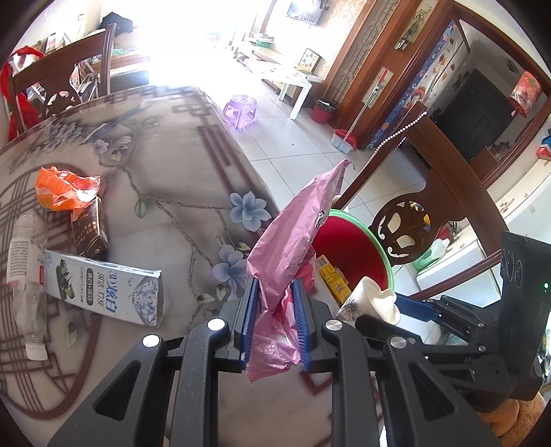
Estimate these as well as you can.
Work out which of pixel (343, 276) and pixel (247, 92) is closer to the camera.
Pixel (343, 276).

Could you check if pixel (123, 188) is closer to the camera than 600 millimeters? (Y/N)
Y.

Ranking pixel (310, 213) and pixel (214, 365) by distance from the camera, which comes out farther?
Pixel (310, 213).

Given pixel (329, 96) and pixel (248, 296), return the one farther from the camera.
Pixel (329, 96).

